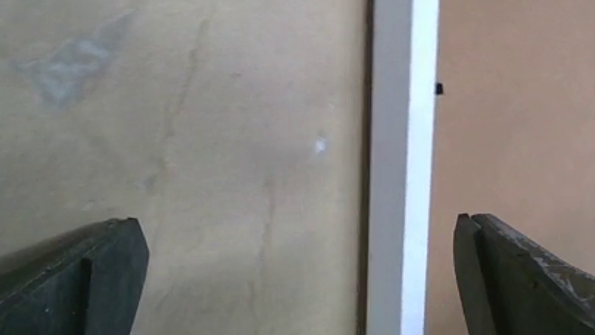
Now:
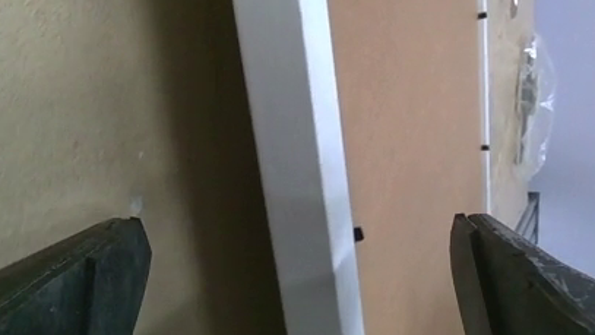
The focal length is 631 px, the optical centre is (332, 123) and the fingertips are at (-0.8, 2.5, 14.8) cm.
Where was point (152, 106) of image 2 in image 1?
[345, 71]
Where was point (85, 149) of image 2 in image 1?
[295, 90]
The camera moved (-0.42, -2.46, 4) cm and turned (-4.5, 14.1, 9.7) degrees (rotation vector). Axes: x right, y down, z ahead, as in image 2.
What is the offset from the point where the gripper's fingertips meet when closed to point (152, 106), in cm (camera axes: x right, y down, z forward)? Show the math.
In image 1: (345, 71)
Lens distortion: small
With the camera's turn undone = (345, 71) rotated by (4.5, -14.1, -9.7) degrees = (174, 31)
Disparity in y = 31 − 106 = -75 px
Pixels from centre = 31 − 123 = -92 px
Depth = (focal length × move down − pixels from centre × move ahead) / disparity = (631 × (-2.46) − (-92) × 4) / (-75) = (-1552.26 − (-368)) / (-75) = -1184.26 / (-75) = 15.8 cm
Right of the camera = (x − centre x) × depth / focal length = (152 − 332) × 15.8 / 631 = -4.5 cm
Down from the camera = (y − centre y) × depth / focal length = (106 − 123) × 15.8 / 631 = -0.4 cm
From the fingertips = (right, down, depth) − fingertips = (-4.5, -0.4, 15.8) − (-0.8, 2.5, 14.8) = (-3.7, -2.9, 1.0) cm
Is that point where the fingertips would close? no
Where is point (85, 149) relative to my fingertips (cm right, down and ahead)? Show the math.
In image 1: (295, 90)
Lens distortion: small
With the camera's turn undone = (295, 90) rotated by (4.5, -14.1, -9.7) degrees = (124, 58)
Disparity in y = 58 − 149 = -91 px
Pixels from centre = 58 − 123 = -65 px
Depth = (focal length × move down − pixels from centre × move ahead) / disparity = (631 × (-2.46) − (-65) × 4) / (-91) = (-1552.26 − (-260)) / (-91) = -1292.26 / (-91) = 14.2 cm
Right of the camera = (x − centre x) × depth / focal length = (85 − 332) × 14.2 / 631 = -5.6 cm
Down from the camera = (y − centre y) × depth / focal length = (149 − 123) × 14.2 / 631 = 0.6 cm
From the fingertips = (right, down, depth) − fingertips = (-5.6, 0.6, 14.2) − (-0.8, 2.5, 14.8) = (-4.8, -1.9, -0.6) cm
Is that point where the fingertips would close? maybe
